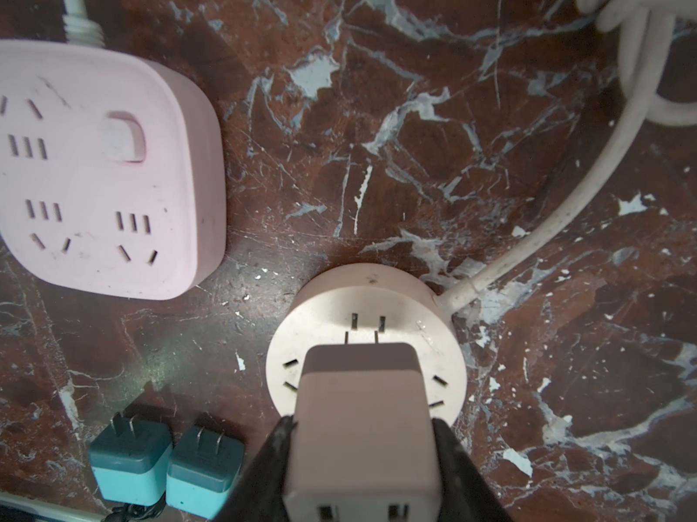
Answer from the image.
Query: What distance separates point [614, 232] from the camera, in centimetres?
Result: Somewhere near 13.8cm.
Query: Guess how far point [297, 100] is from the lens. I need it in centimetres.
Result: About 13.7cm.
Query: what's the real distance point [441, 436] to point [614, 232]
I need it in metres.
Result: Estimated: 0.132m.
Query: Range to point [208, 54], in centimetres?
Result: The depth is 13.6cm.
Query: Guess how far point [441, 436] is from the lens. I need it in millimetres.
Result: Roughly 80mm.
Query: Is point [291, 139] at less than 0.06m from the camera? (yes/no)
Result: No
